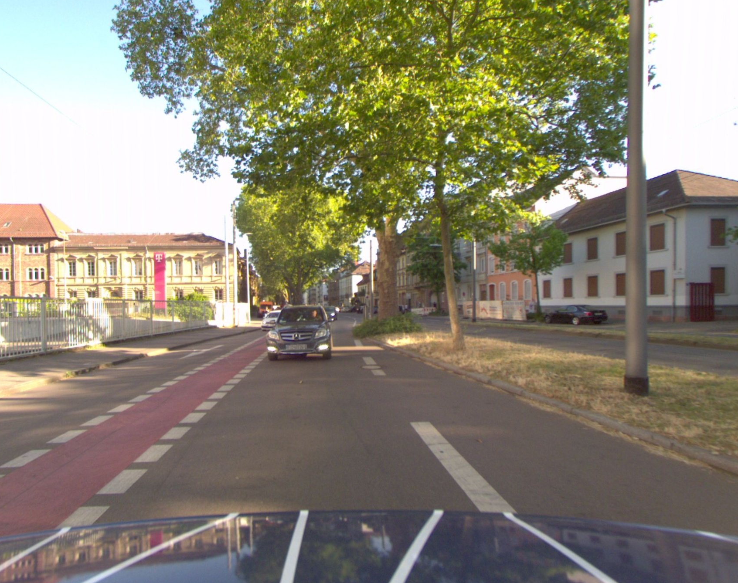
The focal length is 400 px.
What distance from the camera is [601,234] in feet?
122

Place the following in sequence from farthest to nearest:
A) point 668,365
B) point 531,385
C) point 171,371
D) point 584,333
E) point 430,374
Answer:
point 584,333, point 668,365, point 171,371, point 430,374, point 531,385

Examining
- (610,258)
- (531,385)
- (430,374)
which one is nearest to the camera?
(531,385)

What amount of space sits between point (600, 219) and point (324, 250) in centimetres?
3572

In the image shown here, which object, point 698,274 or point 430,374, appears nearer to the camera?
point 430,374

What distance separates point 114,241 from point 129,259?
4.21 metres

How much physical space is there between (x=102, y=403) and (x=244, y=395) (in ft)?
8.71

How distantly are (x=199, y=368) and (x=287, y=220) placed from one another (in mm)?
12817

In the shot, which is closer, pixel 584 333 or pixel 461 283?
pixel 584 333

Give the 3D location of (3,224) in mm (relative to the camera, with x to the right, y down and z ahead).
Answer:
(-50695, -9456, 47692)

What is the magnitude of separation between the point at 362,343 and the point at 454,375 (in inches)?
332

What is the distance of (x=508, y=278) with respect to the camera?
4964cm

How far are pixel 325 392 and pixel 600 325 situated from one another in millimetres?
28877

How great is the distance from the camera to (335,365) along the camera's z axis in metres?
10.8

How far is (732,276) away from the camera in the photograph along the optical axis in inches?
1241

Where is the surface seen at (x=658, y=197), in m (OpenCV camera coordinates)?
(21.13, -6.91, 34.40)

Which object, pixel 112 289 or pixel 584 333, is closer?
pixel 584 333

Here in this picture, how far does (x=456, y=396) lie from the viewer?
23.7 ft

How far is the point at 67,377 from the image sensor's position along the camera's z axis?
8.70 m

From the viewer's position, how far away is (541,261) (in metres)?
37.0

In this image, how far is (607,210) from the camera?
38.8m

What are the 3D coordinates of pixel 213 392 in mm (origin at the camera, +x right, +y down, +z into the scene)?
(-3152, 2018, 7414)

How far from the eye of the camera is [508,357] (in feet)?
34.2
